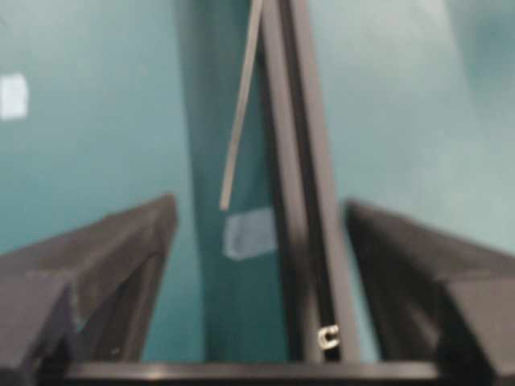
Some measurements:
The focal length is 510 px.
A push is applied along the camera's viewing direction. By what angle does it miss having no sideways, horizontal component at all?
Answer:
21°.
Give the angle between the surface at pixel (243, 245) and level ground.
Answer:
0°.
